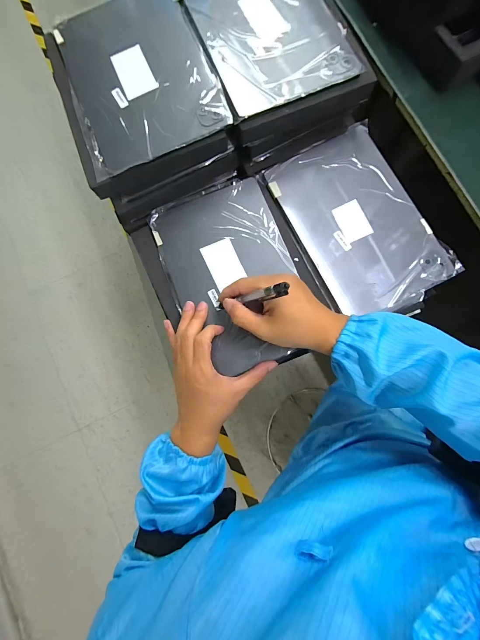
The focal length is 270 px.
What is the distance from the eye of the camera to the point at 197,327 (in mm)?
349

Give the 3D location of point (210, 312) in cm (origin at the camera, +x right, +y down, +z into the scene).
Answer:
(-4.1, -1.1, 37.1)

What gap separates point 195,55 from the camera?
34.8 cm

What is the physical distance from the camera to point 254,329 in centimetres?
30.7

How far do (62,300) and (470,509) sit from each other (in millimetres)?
1292

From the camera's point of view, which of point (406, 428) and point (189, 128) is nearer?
point (189, 128)

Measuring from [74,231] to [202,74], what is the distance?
3.277ft

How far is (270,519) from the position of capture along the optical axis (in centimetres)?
24.7

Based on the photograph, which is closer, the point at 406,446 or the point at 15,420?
the point at 406,446

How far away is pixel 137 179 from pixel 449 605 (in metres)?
0.49

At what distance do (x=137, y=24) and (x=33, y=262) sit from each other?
3.520 feet

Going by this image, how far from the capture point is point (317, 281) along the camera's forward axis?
1.231ft

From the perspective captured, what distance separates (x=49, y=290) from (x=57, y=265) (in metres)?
0.11

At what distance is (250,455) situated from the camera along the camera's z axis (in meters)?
0.99

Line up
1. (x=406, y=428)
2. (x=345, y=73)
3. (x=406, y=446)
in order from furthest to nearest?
(x=406, y=428) → (x=406, y=446) → (x=345, y=73)

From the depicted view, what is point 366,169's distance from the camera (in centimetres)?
38.8

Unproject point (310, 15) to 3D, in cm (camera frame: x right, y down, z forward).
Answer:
(9.1, -39.1, 34.7)

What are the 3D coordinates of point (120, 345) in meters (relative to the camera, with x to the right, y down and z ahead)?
(-0.458, 0.098, 1.035)

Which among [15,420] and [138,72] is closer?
[138,72]

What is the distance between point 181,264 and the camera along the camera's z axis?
37.9 cm

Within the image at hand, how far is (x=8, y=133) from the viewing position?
3.890 feet

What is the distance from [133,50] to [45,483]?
1.25 m

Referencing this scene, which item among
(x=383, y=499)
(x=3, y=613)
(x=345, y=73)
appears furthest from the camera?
(x=3, y=613)
